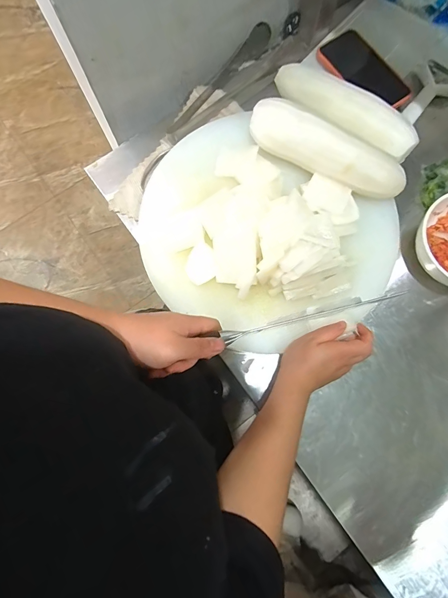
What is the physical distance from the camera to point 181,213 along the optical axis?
48.8 cm

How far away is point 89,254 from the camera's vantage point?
1407mm

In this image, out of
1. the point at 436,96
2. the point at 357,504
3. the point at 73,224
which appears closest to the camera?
the point at 357,504

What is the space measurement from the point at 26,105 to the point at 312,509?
210.6 cm

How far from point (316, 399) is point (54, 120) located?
174.2 centimetres

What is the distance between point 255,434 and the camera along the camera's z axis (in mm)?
368

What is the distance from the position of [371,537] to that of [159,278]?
0.438 metres

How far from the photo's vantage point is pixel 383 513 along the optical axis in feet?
1.407

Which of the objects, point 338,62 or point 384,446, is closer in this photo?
point 384,446

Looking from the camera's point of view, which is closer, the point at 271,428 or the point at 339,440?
the point at 271,428

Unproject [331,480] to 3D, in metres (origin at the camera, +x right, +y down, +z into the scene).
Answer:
(0.142, 0.239, 0.437)

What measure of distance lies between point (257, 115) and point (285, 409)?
0.394 meters

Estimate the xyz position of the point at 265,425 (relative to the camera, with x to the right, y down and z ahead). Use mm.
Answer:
(46, 141, 372)

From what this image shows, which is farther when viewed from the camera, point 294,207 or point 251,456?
point 294,207

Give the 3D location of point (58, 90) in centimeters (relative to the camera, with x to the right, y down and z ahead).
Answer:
(-79.9, -100.4, 159.8)

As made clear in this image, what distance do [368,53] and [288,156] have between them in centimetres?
31.0

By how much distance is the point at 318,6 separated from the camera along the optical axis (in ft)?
1.818

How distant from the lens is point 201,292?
464 mm

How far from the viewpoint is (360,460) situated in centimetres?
44.2

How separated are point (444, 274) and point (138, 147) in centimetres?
50.4

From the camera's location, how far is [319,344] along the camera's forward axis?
410mm

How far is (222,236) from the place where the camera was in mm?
455

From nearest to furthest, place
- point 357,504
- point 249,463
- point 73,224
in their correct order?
1. point 249,463
2. point 357,504
3. point 73,224
